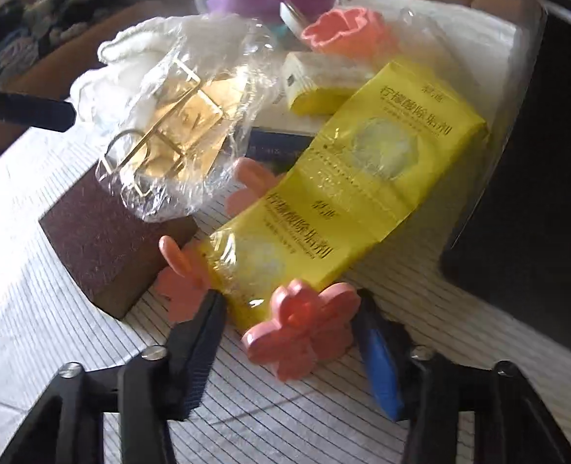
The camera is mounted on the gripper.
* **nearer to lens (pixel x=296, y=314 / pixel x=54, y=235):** pixel x=296, y=314
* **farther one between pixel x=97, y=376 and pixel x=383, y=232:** pixel x=383, y=232
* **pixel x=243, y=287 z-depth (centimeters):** 12.6
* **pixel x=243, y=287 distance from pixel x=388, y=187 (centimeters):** 7.2
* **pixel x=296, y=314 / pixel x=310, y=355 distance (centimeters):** 2.2
